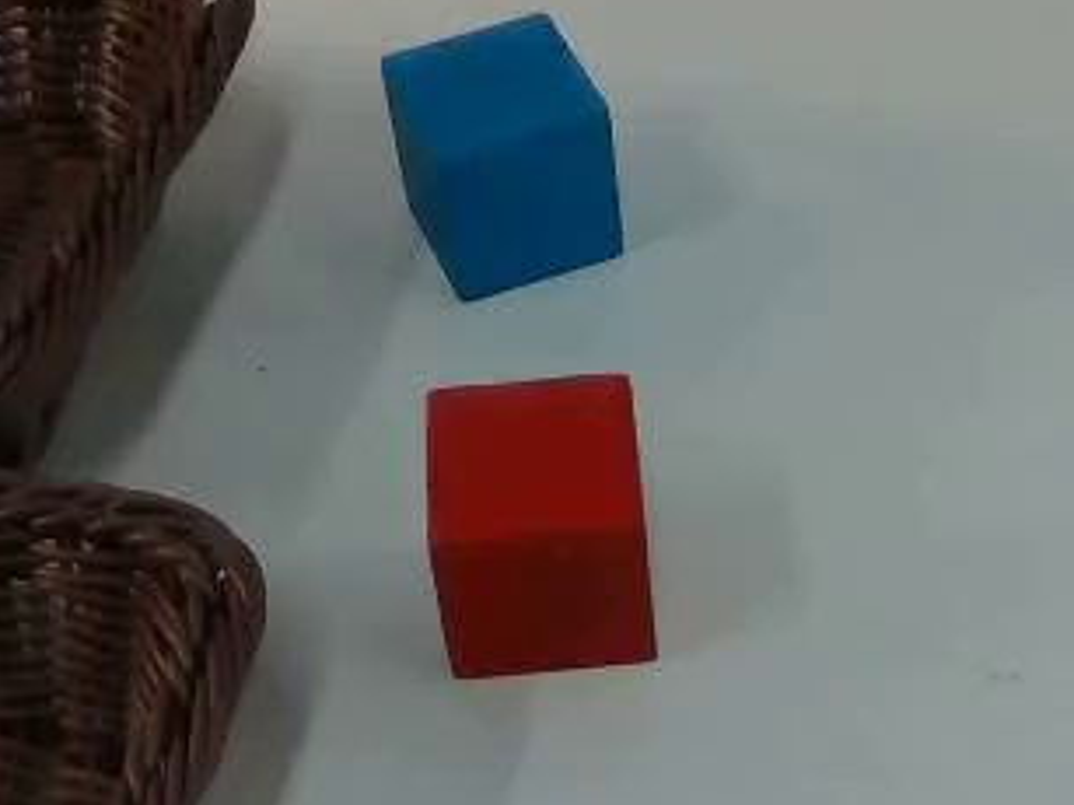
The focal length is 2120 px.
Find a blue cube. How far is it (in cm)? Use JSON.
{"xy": [502, 131], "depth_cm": 55.1}
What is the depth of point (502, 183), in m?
0.558
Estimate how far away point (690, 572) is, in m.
0.517
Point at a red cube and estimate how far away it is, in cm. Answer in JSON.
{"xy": [533, 463], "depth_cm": 47.5}
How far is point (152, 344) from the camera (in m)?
0.578
